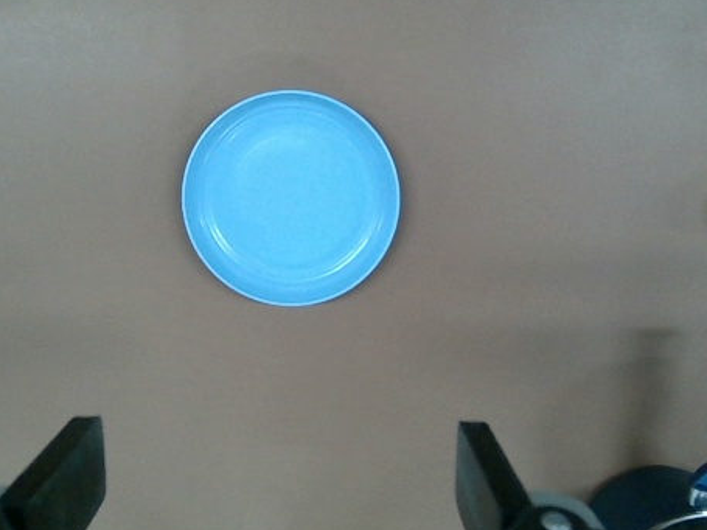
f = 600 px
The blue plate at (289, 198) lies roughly 16 inches from the fingertips.
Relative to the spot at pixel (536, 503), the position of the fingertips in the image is higher.
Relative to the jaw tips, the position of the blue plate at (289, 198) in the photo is higher.
